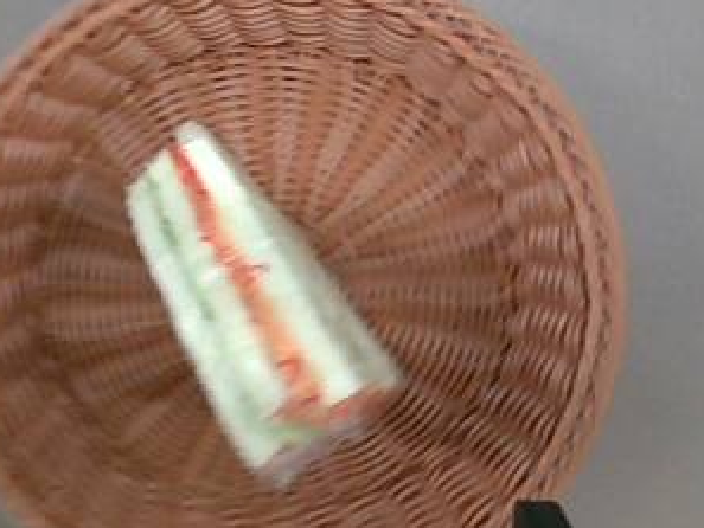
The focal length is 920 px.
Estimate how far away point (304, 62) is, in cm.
40.5
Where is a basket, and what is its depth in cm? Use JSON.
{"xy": [489, 147], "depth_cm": 40.0}
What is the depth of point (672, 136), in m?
0.421
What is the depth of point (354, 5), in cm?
36.7
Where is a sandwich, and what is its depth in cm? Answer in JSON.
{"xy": [252, 301], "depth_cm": 33.6}
